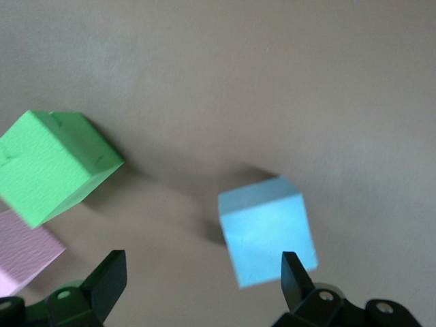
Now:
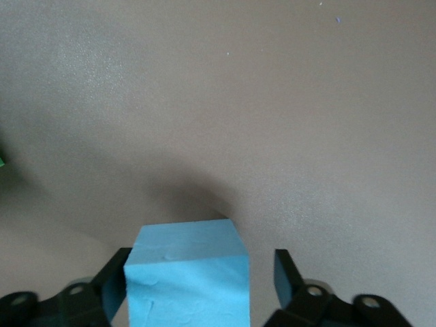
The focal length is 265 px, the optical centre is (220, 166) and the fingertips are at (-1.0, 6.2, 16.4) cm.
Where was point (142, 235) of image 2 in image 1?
[220, 199]
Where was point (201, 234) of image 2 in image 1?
[263, 191]
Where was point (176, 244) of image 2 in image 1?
[247, 200]
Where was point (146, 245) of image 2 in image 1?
[228, 203]
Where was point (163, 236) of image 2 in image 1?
[235, 197]
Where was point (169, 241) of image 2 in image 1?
[242, 199]
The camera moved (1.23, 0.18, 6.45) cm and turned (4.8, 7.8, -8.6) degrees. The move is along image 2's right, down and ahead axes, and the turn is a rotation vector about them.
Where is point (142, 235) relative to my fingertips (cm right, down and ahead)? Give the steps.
Same point in image 1: (220, 199)
Lens distortion: small
Without the rotation = (220, 199) rotated by (-4.8, -7.8, 8.6) degrees = (177, 219)
Shift in x = 177 - 142 = 35 px
Pixels from centre = 177 - 220 = -43 px
Depth = (focal length · move right - pixels from centre · move ahead) / shift = (265 · 1.23 - (-43) · 6.45) / 35 = (325.95 - (-277.35)) / 35 = 603.3 / 35 = 17.2 cm
Right of the camera = (x - centre x) · depth / focal length = (142 - 220) · 17.2 / 265 = -5.1 cm
Down from the camera = (y - centre y) · depth / focal length = (235 - 166) · 17.2 / 265 = 4.5 cm
Offset = (right, down, depth) - fingertips = (-5.1, 4.5, 17.2) - (-1.0, 6.2, 16.4) = (-4.1, -1.7, 0.8) cm
Between the fingers? maybe
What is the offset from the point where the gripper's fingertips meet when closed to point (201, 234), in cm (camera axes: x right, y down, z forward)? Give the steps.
Same point in image 1: (263, 191)
Lens distortion: small
Without the rotation = (263, 191) rotated by (-4.8, -7.8, 8.6) degrees = (221, 217)
Shift in x = 221 - 201 = 20 px
Pixels from centre = 221 - 220 = 1 px
Depth = (focal length · move right - pixels from centre · move ahead) / shift = (265 · 1.23 - 1 · 6.45) / 20 = (325.95 - 6.45) / 20 = 319.5 / 20 = 16.0 cm
Right of the camera = (x - centre x) · depth / focal length = (201 - 220) · 16.0 / 265 = -1.1 cm
Down from the camera = (y - centre y) · depth / focal length = (234 - 166) · 16.0 / 265 = 4.1 cm
Offset = (right, down, depth) - fingertips = (-1.1, 4.1, 16.0) - (-1.0, 6.2, 16.4) = (-0.1, -2.1, -0.4) cm
Between the fingers? no
